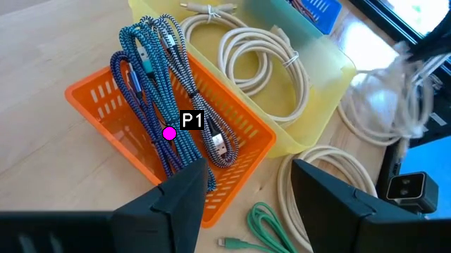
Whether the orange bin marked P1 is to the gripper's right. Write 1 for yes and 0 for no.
0
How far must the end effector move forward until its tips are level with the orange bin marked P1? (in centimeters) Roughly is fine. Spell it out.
eleven centimetres
